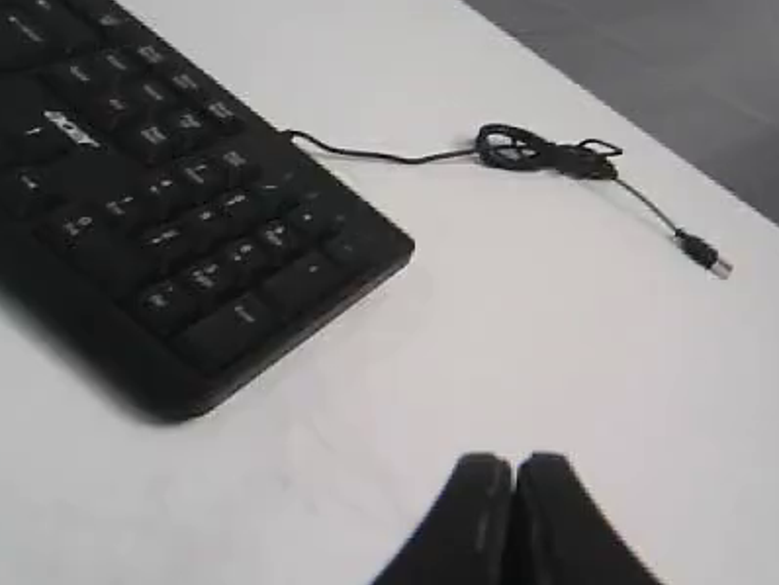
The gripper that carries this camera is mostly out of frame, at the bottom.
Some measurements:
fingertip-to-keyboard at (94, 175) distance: 0.275 meters
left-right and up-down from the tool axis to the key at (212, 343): left by 0.093 meters, down by 0.049 meters
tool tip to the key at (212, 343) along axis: 0.192 meters
